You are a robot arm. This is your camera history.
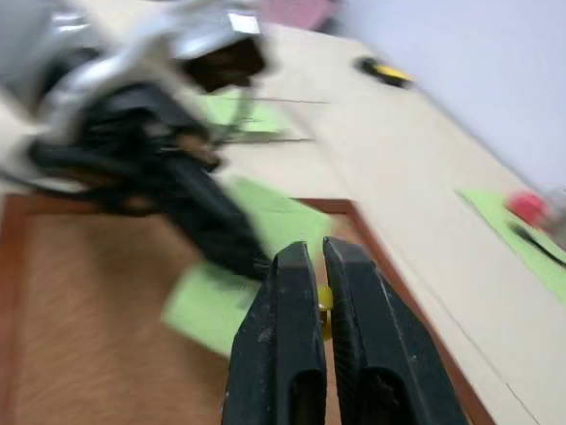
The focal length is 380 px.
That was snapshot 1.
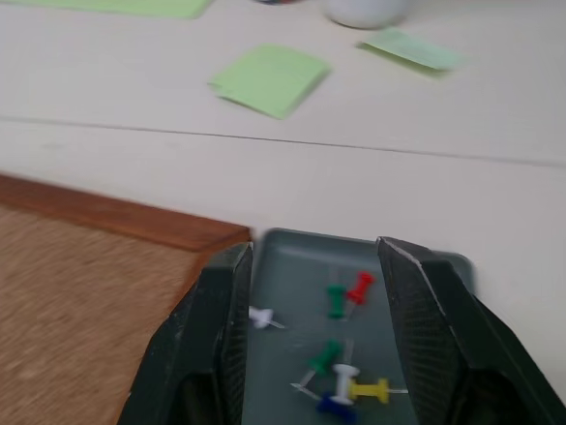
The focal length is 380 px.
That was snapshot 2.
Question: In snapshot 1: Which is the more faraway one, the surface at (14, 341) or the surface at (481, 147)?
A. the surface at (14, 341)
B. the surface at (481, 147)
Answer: B

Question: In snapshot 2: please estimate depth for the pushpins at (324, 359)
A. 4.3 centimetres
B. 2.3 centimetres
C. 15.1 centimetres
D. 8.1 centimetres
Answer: C

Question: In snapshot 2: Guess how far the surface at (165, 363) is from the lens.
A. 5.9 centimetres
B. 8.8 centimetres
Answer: A

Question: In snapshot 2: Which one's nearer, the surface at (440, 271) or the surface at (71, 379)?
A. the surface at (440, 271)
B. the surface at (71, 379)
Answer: A

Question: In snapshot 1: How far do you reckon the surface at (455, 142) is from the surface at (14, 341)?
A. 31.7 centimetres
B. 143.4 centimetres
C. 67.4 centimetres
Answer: C

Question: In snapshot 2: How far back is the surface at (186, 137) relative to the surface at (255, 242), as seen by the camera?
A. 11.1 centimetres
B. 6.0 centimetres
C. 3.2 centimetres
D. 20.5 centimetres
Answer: B

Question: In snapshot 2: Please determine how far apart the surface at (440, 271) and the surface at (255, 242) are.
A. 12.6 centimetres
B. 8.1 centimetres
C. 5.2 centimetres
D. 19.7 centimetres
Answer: A

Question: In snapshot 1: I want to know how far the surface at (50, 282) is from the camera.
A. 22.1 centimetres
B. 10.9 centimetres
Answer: A

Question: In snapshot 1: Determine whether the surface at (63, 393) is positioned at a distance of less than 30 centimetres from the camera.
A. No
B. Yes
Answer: B

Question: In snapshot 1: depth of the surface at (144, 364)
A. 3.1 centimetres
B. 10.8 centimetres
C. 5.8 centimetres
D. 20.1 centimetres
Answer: D

